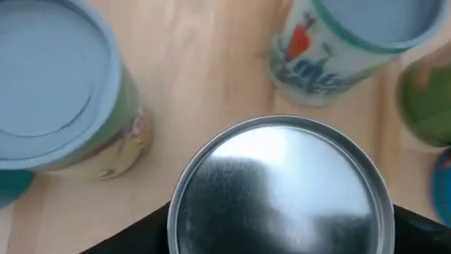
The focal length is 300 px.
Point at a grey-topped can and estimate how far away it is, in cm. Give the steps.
Location: (280, 215)
Opposite edges: (168, 220), (393, 220)
Span in pixels = 393 - 168 = 225 px
Real span ≈ 6.7 cm
Distance = focal length × real span / span in pixels = 300 × 6.7 / 225 = 8.9 cm
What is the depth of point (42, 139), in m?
0.100
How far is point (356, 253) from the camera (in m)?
0.092
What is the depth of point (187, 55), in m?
0.193
